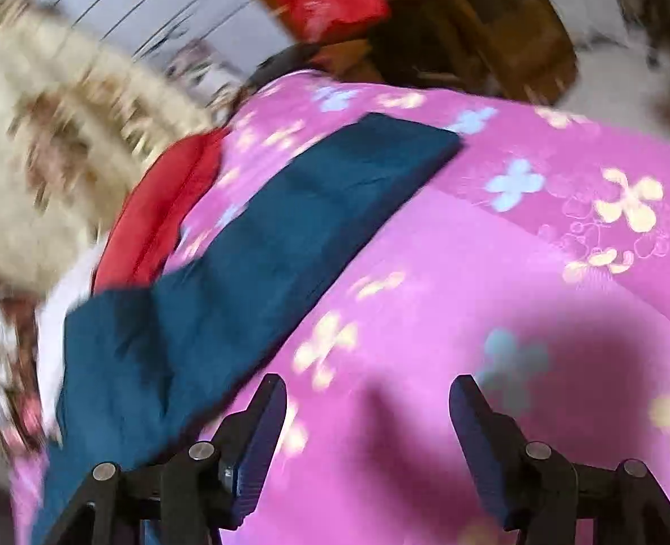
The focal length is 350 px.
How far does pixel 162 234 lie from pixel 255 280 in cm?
32.0

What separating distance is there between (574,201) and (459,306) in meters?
0.090

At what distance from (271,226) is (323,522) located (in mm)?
224

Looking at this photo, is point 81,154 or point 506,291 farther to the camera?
point 81,154

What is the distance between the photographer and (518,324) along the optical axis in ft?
0.482

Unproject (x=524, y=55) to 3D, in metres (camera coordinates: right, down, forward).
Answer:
(0.475, -0.576, 0.681)

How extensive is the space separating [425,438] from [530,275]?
0.313ft

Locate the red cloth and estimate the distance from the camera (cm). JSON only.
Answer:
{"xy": [160, 214], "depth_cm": 51.6}

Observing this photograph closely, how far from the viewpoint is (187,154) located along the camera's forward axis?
555 millimetres

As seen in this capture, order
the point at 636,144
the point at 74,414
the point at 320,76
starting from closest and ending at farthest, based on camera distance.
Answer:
1. the point at 636,144
2. the point at 74,414
3. the point at 320,76

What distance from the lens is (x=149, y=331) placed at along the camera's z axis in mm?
285

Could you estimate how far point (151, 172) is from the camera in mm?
568

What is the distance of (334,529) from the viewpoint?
14.2cm

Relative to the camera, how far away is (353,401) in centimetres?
17.9

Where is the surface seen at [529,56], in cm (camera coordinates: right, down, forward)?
(49.6, -58.3, 68.4)

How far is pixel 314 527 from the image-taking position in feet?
0.486

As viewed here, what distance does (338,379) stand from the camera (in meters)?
0.193

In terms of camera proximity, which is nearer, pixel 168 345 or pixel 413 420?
pixel 413 420
